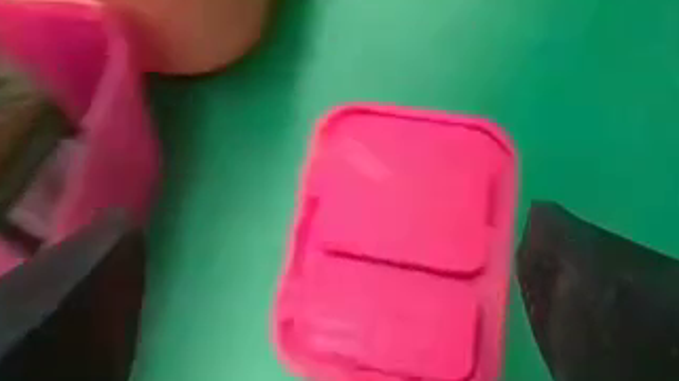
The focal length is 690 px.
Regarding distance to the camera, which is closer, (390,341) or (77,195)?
(390,341)

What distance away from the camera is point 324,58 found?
0.888 ft

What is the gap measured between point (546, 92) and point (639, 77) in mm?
34

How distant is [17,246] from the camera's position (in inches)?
8.29

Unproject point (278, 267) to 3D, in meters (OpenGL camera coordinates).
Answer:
(-0.022, -0.026, -0.240)

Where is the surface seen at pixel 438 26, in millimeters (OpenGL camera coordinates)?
(39, 65, -273)

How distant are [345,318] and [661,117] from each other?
161 mm

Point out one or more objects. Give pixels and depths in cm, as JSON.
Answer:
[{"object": "pink box", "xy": [398, 252], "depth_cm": 15.5}]

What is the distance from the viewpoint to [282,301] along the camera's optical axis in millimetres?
153

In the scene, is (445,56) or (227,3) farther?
(445,56)

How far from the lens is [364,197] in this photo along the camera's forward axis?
0.524ft

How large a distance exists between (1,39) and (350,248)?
0.15m

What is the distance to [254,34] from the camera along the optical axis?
0.26m

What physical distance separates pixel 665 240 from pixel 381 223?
0.409 feet

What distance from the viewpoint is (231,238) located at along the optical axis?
0.802 feet

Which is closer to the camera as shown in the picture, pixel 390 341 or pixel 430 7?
pixel 390 341

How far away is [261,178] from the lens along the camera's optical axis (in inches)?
9.94

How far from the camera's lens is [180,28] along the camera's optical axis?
8.91 inches
